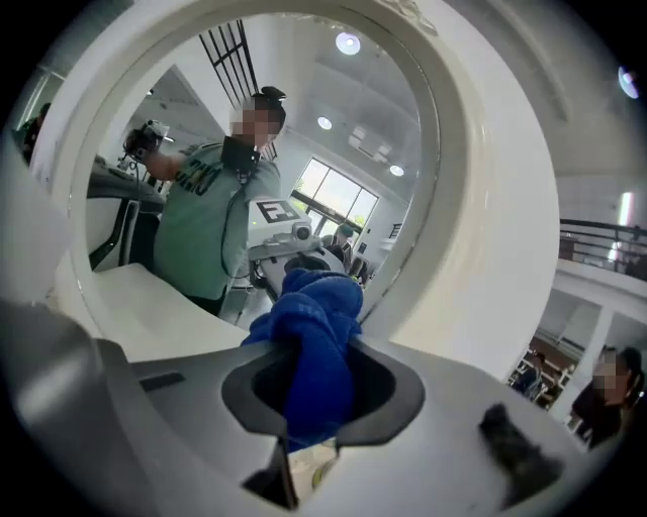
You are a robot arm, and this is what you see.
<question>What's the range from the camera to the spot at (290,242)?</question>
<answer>Around 19.9 cm</answer>
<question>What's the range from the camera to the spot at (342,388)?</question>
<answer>Around 7.5 cm</answer>
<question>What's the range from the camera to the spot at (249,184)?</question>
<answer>Around 52.2 cm</answer>
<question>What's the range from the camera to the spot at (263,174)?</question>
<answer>Around 53.9 cm</answer>
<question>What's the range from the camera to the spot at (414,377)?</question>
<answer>Around 5.1 cm</answer>
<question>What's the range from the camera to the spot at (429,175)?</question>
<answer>Around 10.4 cm</answer>
